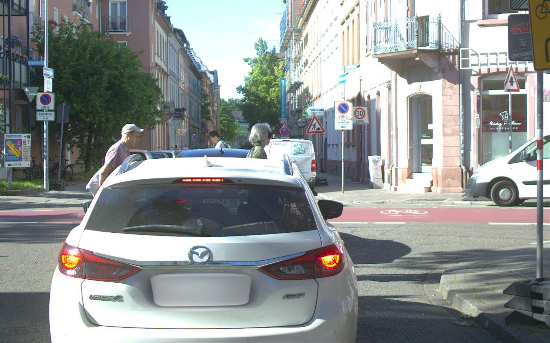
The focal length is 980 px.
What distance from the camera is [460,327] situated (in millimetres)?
8495

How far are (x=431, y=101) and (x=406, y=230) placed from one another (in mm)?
20264

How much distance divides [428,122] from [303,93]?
1701 inches

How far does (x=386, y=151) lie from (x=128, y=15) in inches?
1466

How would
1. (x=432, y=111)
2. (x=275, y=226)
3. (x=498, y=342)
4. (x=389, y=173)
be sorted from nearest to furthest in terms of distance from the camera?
1. (x=275, y=226)
2. (x=498, y=342)
3. (x=389, y=173)
4. (x=432, y=111)

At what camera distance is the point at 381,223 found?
724 inches

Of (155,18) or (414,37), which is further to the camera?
(155,18)

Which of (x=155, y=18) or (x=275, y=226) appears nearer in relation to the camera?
(x=275, y=226)

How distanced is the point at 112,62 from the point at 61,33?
8.66 ft

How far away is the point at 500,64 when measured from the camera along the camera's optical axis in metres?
28.6

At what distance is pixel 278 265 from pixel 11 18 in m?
38.1

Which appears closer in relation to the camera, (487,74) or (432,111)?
(487,74)

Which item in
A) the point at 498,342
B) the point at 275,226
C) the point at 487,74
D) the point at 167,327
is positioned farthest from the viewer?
the point at 487,74

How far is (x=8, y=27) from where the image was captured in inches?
1588

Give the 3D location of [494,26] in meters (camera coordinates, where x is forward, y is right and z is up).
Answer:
(28.70, 6.47, 4.13)

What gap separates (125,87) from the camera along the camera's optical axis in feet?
142

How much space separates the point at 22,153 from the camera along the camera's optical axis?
2982 centimetres

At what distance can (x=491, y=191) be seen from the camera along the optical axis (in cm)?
2371

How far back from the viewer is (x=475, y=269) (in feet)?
39.1

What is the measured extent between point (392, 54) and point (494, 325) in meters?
26.3

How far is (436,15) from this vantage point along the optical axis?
2994 cm

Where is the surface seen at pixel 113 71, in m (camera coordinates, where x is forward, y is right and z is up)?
(42.40, -6.92, 4.16)

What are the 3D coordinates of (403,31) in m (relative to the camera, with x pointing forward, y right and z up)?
(30.76, 4.07, 4.26)
